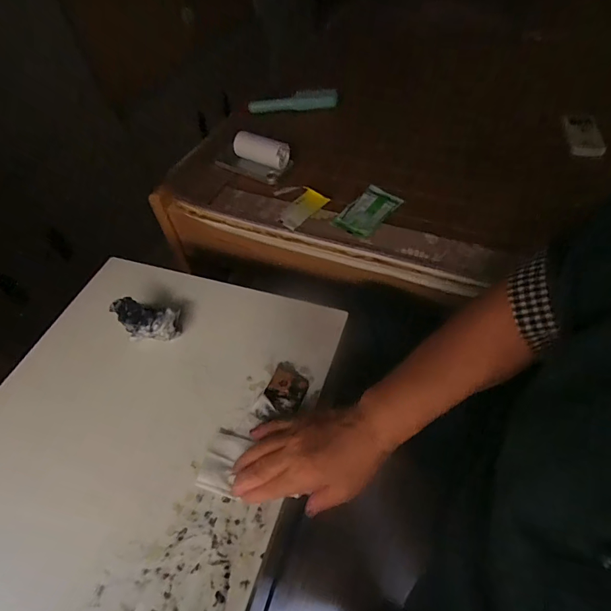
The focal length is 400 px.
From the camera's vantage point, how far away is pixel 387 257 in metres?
0.590

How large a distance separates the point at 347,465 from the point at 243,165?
57.0cm

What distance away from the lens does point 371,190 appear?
2.159ft

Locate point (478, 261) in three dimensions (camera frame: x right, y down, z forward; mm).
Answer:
(242, -62, 555)

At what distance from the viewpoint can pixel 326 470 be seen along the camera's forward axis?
34.9 cm

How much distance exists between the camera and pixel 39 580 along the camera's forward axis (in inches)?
14.39

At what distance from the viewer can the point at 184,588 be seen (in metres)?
0.356

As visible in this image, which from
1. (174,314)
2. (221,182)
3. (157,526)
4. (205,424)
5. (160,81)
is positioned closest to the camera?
(157,526)

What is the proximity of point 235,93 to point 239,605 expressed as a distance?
830 millimetres

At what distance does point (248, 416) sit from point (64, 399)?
0.920 ft

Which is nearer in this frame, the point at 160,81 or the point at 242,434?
the point at 242,434

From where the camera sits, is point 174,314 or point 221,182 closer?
point 174,314

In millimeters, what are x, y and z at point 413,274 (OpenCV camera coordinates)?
(163, -47, 598)

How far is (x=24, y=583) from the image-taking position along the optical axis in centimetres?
36.4

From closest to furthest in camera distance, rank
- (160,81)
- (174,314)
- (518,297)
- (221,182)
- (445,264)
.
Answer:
(518,297)
(174,314)
(445,264)
(221,182)
(160,81)

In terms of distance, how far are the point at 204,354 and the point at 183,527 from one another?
0.203 metres

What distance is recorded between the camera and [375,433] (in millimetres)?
357

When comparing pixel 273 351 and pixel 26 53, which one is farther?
pixel 26 53

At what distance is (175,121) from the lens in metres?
0.889

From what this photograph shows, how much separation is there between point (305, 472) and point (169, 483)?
0.524ft

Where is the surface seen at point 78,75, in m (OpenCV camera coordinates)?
(-0.443, -0.448, 0.769)

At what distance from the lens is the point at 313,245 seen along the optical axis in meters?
0.638

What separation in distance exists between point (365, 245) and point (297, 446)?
337mm
